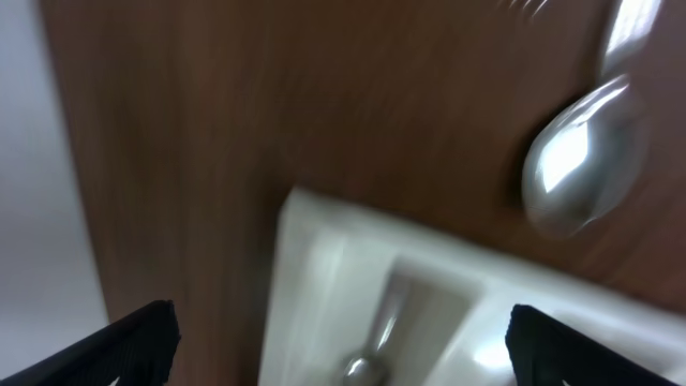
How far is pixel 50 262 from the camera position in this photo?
1.004 ft

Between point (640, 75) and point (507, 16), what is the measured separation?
0.221 feet

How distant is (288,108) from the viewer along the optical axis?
217 mm

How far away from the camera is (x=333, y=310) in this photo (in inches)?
11.57

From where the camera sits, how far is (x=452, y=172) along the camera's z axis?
0.208m

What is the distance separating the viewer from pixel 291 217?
0.194 meters

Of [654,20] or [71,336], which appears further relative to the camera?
[71,336]

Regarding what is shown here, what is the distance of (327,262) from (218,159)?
0.369 feet

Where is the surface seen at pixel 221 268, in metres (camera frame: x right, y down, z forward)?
(-0.104, 0.068, 0.306)

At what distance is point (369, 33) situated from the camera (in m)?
0.184

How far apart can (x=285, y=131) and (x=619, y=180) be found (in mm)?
193

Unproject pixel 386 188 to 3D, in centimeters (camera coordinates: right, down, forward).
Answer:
(3.0, -0.2, 22.6)

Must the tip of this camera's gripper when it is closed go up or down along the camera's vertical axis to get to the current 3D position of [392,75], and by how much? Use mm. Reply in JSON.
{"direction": "up", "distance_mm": 99}

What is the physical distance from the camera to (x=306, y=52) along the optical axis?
0.650ft

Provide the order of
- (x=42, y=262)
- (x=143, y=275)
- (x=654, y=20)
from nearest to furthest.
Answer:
1. (x=654, y=20)
2. (x=42, y=262)
3. (x=143, y=275)

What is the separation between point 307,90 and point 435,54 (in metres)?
0.076

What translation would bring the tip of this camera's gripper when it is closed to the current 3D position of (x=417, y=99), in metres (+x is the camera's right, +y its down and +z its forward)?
(0.043, -0.086, 0.099)

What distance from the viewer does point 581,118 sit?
17.6 cm

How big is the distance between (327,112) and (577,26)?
0.431ft

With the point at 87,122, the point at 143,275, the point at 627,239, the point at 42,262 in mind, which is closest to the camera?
the point at 627,239

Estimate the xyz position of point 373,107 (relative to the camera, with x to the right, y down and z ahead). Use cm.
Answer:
(2.0, -4.9, 20.3)

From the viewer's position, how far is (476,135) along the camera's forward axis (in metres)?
0.194

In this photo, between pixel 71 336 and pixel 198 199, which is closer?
pixel 198 199

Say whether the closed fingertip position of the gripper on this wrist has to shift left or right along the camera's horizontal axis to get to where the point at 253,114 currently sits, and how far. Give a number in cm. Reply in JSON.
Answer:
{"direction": "left", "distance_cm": 5.6}

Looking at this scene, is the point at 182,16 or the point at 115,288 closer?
the point at 182,16

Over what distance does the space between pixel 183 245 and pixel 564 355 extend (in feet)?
0.978

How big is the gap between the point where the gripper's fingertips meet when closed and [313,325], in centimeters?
23.2
